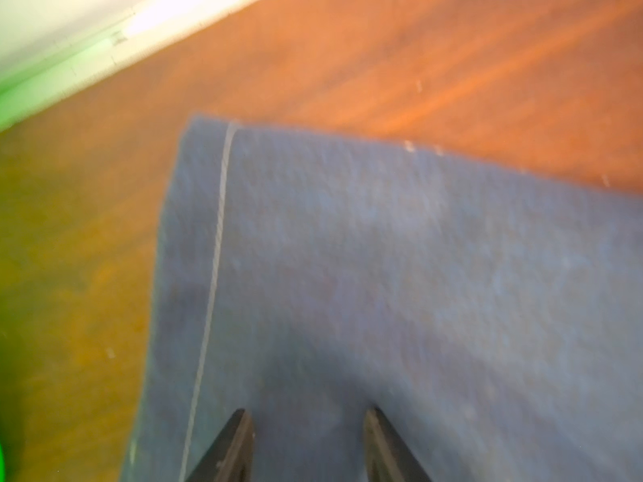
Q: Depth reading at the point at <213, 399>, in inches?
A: 3.8in
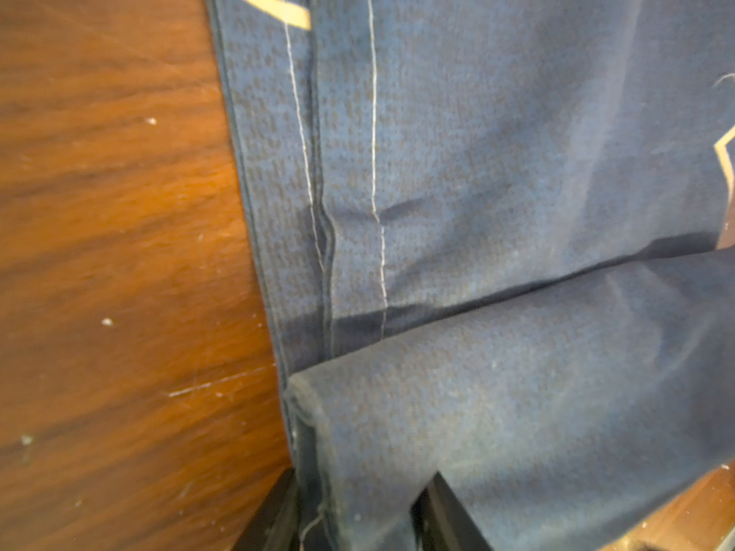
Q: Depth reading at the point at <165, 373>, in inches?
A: 3.1in
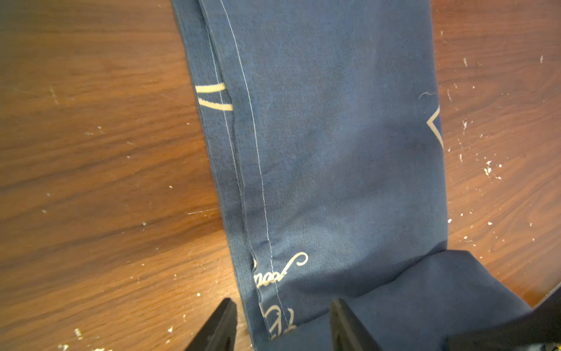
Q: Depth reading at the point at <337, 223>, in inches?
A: 6.9in
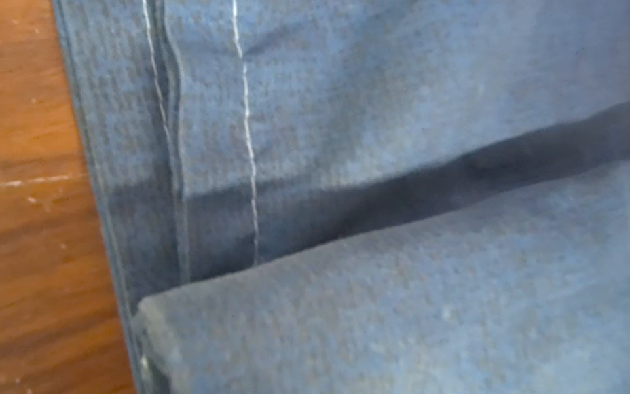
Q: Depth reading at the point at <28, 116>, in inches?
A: 3.4in
